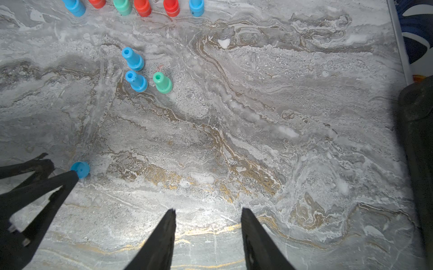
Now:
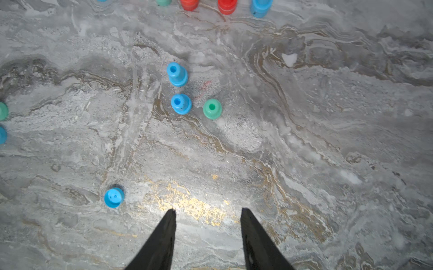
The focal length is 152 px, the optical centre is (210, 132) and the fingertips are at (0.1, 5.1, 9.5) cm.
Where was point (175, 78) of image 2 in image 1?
[130, 59]
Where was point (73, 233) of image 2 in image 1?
[40, 211]
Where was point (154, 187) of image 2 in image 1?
[116, 158]
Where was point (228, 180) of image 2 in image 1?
[181, 144]
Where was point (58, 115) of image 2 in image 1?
[36, 103]
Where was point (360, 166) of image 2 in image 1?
[295, 121]
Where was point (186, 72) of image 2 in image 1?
[142, 58]
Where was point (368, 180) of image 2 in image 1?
[304, 132]
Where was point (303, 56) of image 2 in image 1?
[234, 40]
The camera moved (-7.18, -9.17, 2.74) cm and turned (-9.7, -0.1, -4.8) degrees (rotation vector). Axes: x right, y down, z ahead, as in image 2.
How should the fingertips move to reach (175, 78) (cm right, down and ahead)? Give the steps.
Match in image 1: (130, 59)
Lens distortion: small
With the camera's turn undone = (130, 59) rotated by (9.7, 0.1, 4.8) degrees = (130, 17)
Parallax in y = 17 − 78 = -61 px
Pixels from centre = 17 − 132 = -115 px
Depth = (focal length × move down − pixels from centre × move ahead) ÷ parallax = (152 × (-9.17) − (-115) × 2.74) ÷ (-61) = (-1393.84 − (-315.1)) ÷ (-61) = -1078.74 ÷ (-61) = 17.7 cm
Right of the camera ≈ -4.0 cm
Down from the camera ≈ -5.8 cm
From the fingertips = (right, down, depth) − fingertips = (-4.0, -5.8, 17.7) − (0.1, 5.1, 9.5) = (-4.1, -10.9, 8.2) cm
If I closed now, would that point be between the fingertips? no
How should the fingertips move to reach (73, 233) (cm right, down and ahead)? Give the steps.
Match in image 1: (40, 211)
Lens distortion: small
With the camera's turn undone = (40, 211) rotated by (9.7, 0.1, 4.8) degrees = (46, 167)
Parallax in y = 167 − 233 = -66 px
Pixels from centre = 167 − 132 = 35 px
Depth = (focal length × move down − pixels from centre × move ahead) ÷ parallax = (152 × (-9.17) − 35 × 2.74) ÷ (-66) = (-1393.84 − 95.9) ÷ (-66) = -1489.74 ÷ (-66) = 22.6 cm
Right of the camera ≈ -20.3 cm
Down from the camera ≈ 14.2 cm
From the fingertips = (right, down, depth) − fingertips = (-20.3, 14.2, 22.6) − (0.1, 5.1, 9.5) = (-20.4, 9.1, 13.1) cm
If I closed now, would that point be between the fingertips? no
